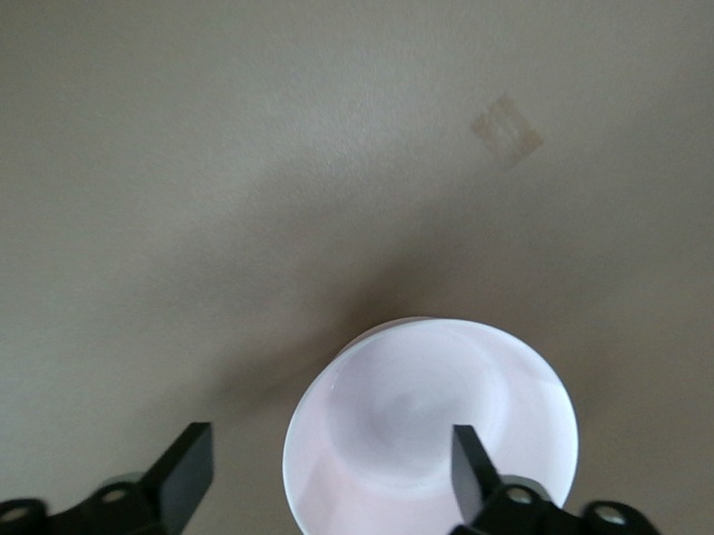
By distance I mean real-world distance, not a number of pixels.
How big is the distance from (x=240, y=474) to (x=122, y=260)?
0.117 metres

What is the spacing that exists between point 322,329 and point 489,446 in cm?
10.1

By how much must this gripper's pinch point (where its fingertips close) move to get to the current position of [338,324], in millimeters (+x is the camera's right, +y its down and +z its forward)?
(0, -38, 38)

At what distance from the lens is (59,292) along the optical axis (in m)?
0.190

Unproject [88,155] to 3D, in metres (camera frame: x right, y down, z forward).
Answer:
(-0.115, -0.049, 0.181)

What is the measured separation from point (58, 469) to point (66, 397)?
0.038 metres

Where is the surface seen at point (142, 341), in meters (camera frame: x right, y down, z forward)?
(-0.100, 0.032, 0.197)

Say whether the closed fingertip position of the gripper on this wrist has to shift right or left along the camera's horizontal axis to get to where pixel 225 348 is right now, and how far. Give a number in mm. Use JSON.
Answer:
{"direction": "left", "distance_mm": 52}

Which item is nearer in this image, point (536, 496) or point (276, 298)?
point (536, 496)

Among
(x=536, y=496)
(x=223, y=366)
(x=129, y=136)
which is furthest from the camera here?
(x=223, y=366)

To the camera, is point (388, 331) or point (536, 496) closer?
point (536, 496)

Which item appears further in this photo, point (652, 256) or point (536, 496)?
point (652, 256)

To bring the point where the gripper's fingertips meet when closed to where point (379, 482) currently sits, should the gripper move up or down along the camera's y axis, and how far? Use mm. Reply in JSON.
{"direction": "down", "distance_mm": 41}

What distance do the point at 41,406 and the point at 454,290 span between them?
0.654 feet

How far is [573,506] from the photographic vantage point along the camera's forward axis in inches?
9.02

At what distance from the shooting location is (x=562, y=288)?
8.15 inches

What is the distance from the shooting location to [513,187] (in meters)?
0.197

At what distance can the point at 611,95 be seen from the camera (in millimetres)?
193

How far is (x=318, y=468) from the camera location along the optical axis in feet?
0.645

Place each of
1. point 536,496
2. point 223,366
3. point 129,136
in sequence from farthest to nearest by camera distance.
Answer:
point 223,366 → point 129,136 → point 536,496

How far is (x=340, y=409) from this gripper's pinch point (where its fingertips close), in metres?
0.041

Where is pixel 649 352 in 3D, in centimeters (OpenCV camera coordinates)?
(14.6, 4.1, 21.7)

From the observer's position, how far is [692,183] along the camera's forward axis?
0.665ft

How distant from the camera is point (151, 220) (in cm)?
18.7

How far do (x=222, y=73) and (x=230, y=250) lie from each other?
0.075 m

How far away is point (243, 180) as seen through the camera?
0.615 feet

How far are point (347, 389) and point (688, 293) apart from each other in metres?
0.175
